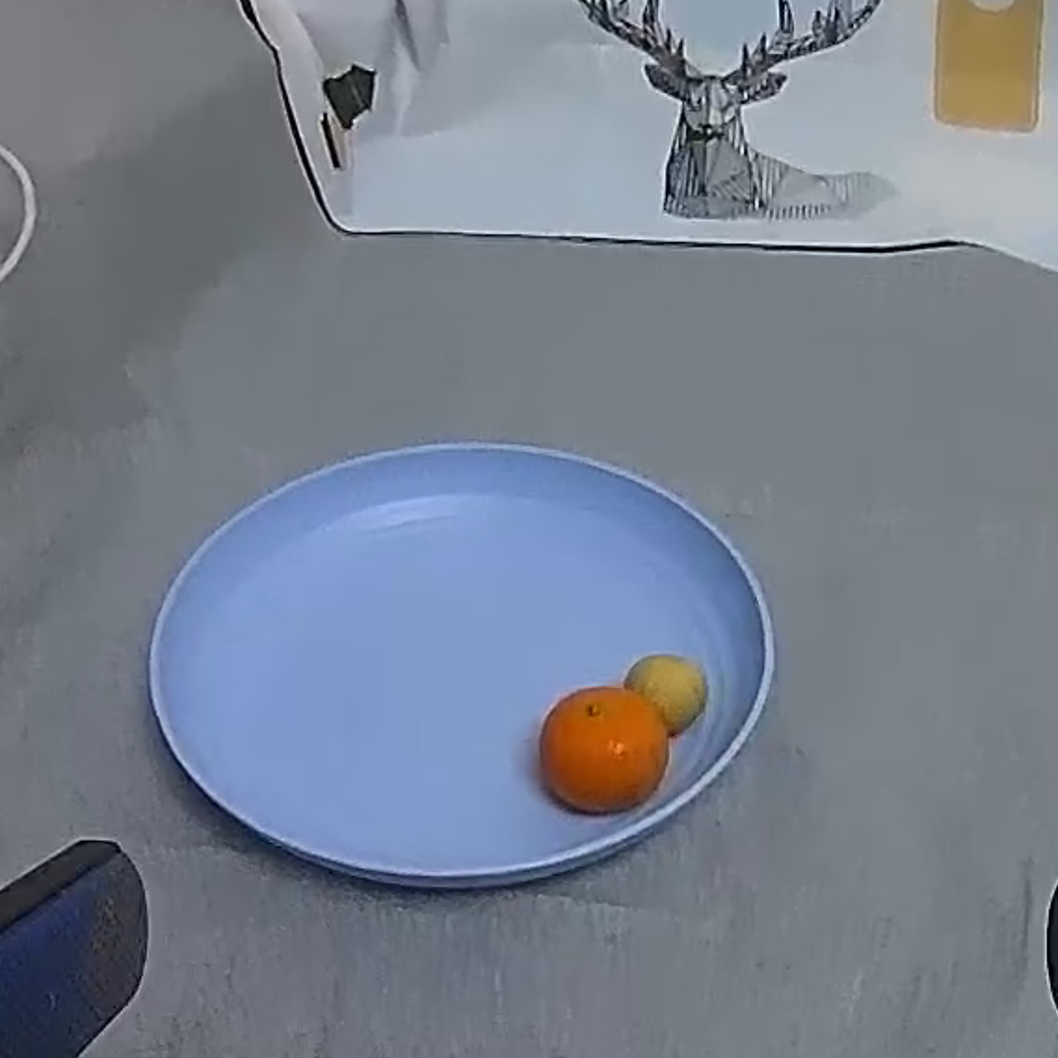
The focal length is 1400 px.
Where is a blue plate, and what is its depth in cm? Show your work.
Pixel: (357, 661)
Edges: (151, 666), (770, 666)
Size in pixels = 770 - 151 = 619 px
Real size ≈ 20.0 cm
Depth = focal length × real size / size in pixels = 1400 × 20.0 / 619 = 45.2 cm
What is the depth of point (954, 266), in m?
0.68
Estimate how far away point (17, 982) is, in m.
0.10
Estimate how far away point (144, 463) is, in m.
0.53
